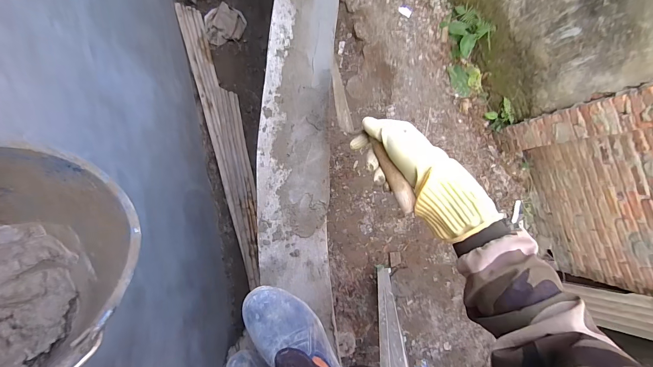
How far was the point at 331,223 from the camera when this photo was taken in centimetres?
262.5

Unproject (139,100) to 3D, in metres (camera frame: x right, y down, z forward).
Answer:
(-0.914, -0.408, 1.515)

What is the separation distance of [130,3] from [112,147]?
93.2cm

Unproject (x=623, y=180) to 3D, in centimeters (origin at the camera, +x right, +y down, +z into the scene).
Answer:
(187.6, -2.2, 195.3)

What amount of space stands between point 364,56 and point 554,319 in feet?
9.037

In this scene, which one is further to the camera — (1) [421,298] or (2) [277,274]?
(1) [421,298]

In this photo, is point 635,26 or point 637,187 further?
point 637,187

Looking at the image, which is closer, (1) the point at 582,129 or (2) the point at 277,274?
(2) the point at 277,274

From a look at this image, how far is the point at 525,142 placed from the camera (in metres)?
2.410

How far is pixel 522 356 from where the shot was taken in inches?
12.19

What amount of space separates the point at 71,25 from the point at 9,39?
0.334 m

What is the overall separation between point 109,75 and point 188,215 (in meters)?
0.883

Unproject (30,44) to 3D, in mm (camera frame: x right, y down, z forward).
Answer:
(-815, -382, 852)

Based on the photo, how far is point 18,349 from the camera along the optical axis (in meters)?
0.336

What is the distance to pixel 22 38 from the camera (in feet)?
2.714

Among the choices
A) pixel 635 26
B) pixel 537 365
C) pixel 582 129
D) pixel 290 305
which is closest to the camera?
pixel 537 365

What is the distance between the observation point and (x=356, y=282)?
2582 mm

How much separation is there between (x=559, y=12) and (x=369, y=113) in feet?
4.655

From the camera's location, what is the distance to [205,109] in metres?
2.463

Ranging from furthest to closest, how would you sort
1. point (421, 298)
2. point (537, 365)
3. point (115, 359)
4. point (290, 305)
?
point (421, 298)
point (115, 359)
point (290, 305)
point (537, 365)

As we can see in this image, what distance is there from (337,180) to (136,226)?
236.6 centimetres

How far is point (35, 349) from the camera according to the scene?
13.43 inches

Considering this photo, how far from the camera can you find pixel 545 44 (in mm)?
2075
